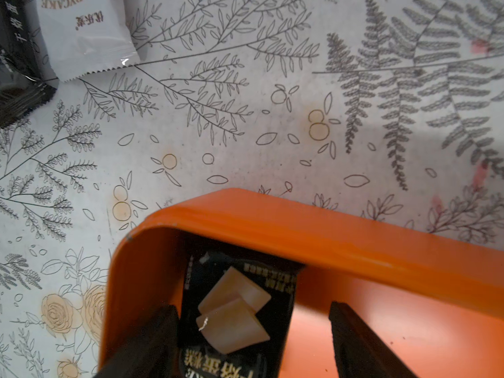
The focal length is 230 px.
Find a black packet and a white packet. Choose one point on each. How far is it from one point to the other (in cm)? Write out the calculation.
Black packet: at (249, 366), depth ≈ 8.7 cm
White packet: at (81, 9), depth ≈ 11.1 cm
Gap in the image plane ≈ 16.7 cm
Depth gap = 11.1 - 8.7 = 2.4 cm
Total distance = sqrt(gap in the image plane^2 + depth gap^2) = sqrt(16.7^2 + 2.4^2) = 16.9 cm
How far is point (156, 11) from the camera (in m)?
0.12
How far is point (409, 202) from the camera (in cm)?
9.9
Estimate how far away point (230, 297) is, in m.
0.09
